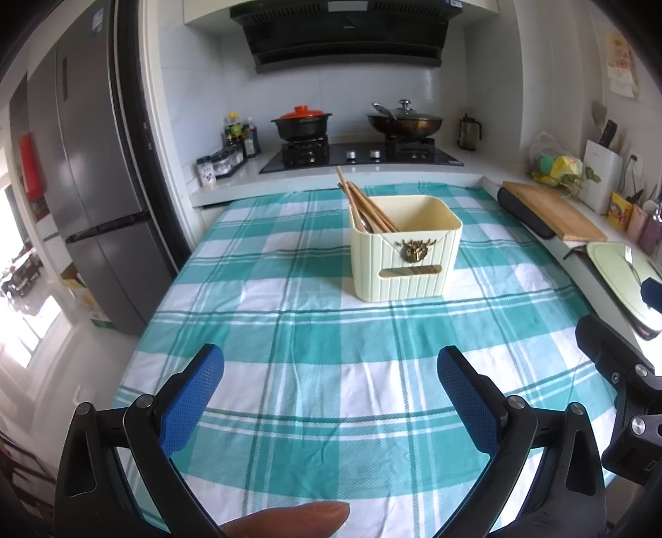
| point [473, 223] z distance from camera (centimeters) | 56.4 |
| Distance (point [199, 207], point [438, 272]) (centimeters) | 82.5 |
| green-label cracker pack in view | N |
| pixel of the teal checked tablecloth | [315, 331] |
